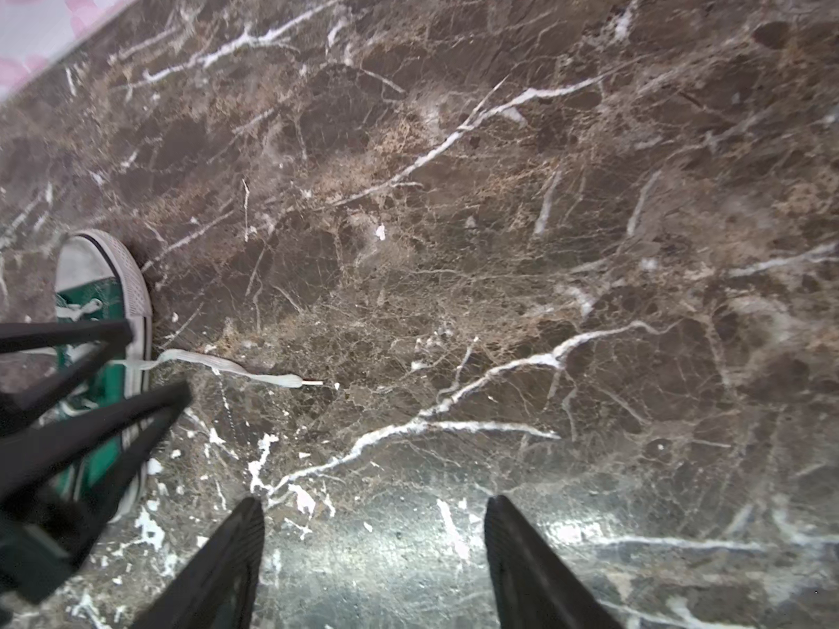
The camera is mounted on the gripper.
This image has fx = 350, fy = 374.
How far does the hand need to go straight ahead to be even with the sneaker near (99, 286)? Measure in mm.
246 mm
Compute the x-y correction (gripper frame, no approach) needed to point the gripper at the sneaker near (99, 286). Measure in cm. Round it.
25 cm left / 4 cm down
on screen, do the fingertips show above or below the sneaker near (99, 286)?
below
